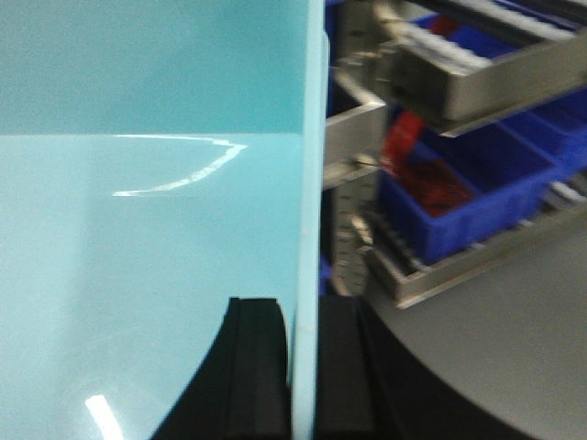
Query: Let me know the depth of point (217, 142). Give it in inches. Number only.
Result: 9.0
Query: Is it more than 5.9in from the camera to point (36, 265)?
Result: Yes.
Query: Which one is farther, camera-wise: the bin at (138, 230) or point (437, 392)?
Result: bin at (138, 230)
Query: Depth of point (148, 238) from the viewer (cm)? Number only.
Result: 20.3
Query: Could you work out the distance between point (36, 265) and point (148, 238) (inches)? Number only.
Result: 2.2
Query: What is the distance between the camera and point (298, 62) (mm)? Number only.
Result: 231
